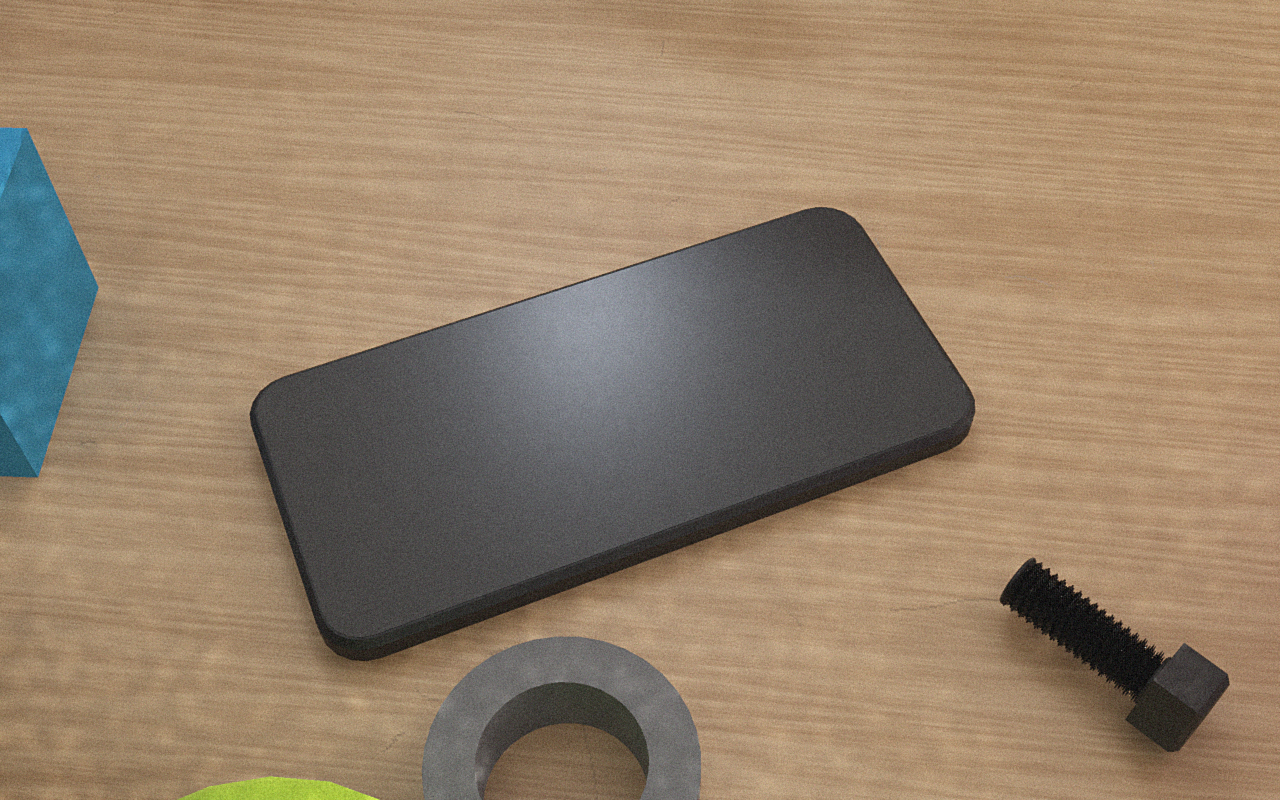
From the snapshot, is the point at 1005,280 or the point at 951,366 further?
the point at 1005,280

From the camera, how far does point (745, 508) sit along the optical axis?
332 millimetres

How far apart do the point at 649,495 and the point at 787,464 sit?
31 mm

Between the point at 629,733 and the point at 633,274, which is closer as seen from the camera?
the point at 629,733

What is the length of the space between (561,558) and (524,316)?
0.065m

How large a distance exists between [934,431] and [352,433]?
12.7 centimetres

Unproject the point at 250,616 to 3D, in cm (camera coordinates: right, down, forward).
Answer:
(-8.1, 4.5, 32.6)

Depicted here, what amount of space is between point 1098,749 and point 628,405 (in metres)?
0.121

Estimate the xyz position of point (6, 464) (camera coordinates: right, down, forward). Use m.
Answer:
(-0.138, 0.014, 0.341)

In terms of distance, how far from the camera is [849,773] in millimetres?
305

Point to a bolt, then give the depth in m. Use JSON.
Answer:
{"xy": [1121, 656], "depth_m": 0.305}

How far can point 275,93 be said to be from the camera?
1.364 ft

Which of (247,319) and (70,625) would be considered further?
(247,319)

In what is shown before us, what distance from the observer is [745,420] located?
0.344 meters

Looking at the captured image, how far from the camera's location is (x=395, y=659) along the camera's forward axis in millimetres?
320

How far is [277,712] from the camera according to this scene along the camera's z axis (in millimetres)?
313

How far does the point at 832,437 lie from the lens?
34.1 cm

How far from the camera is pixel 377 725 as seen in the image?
312 mm
